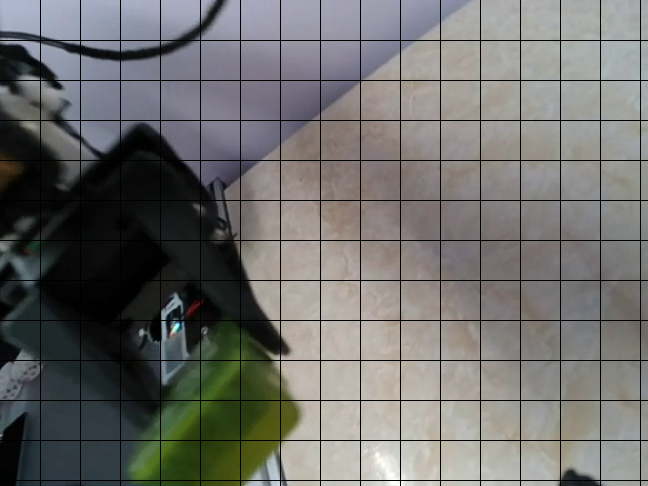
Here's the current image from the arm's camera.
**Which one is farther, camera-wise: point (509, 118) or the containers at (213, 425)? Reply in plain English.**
Checking point (509, 118) against the containers at (213, 425), the farther from the camera turns out to be point (509, 118).

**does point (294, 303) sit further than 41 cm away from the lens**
Yes.

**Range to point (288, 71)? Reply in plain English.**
In this image, the depth of point (288, 71) is roughly 70.2 cm.

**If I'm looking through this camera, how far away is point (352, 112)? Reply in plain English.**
The camera's distance to point (352, 112) comes out to 67.5 cm.

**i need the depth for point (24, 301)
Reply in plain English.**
The camera depth at point (24, 301) is 17.0 cm.

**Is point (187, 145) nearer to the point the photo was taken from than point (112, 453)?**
No.

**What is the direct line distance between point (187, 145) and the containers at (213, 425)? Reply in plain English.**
Point (187, 145) and the containers at (213, 425) sit about 68.7 cm from each other.

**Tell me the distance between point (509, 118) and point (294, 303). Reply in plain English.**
The straight-line distance between point (509, 118) and point (294, 303) is 28.7 cm.

